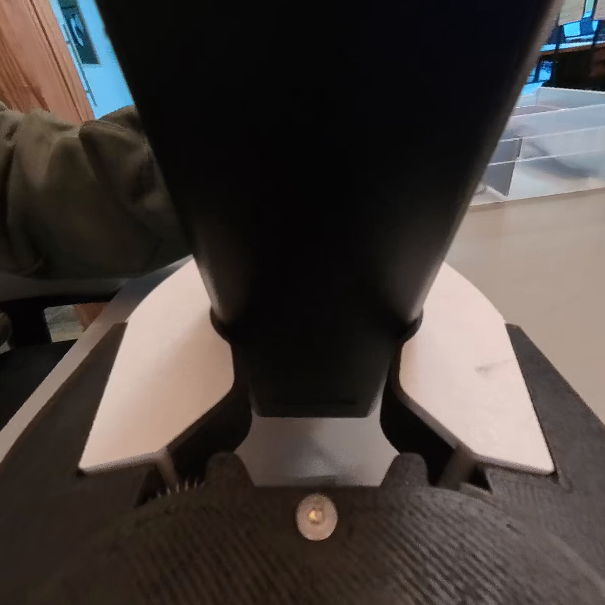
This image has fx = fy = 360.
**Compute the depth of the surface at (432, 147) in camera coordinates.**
Its depth is about 1.9in.

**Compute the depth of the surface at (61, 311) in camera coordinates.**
Its depth is about 64.6in.

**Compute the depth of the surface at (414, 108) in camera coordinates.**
Its depth is about 1.7in.

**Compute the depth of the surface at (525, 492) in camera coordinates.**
Its depth is about 2.3in.

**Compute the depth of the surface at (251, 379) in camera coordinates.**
Its depth is about 4.2in.

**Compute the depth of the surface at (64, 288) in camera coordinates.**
Its depth is about 16.5in.

